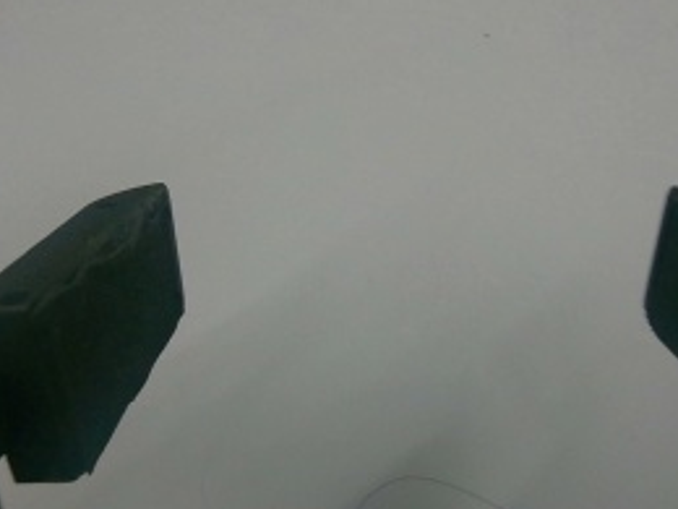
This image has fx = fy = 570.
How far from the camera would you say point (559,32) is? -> 260 mm
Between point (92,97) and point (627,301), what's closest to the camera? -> point (627,301)
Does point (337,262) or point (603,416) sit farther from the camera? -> point (337,262)
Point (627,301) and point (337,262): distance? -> 89 mm
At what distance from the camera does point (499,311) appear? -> 165 mm
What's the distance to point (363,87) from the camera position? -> 245 mm
